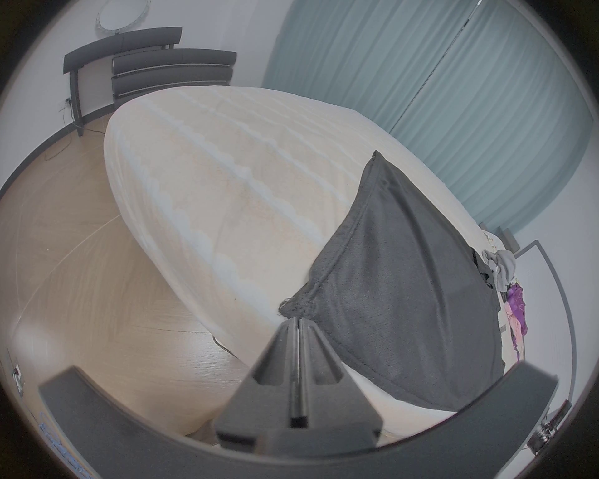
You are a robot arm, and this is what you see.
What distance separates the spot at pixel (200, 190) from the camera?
5.0 in

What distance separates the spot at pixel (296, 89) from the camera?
55.4 in

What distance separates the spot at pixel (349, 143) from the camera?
13.2 in

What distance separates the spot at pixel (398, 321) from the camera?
5.0 in

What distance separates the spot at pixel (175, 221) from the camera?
4.5 in

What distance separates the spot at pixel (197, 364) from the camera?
12.8 in

